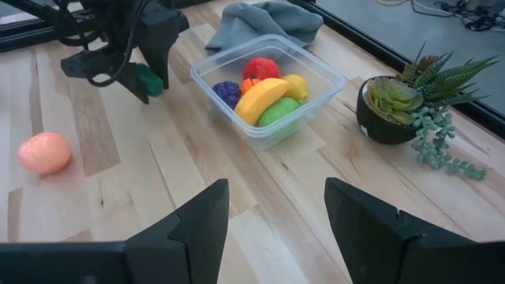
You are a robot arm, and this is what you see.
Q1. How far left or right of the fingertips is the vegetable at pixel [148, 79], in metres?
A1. It comes to 0.165 metres left.

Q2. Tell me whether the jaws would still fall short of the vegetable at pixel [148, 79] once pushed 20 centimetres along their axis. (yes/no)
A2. Yes.

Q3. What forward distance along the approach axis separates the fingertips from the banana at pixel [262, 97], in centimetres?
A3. Estimated 23.7 centimetres.

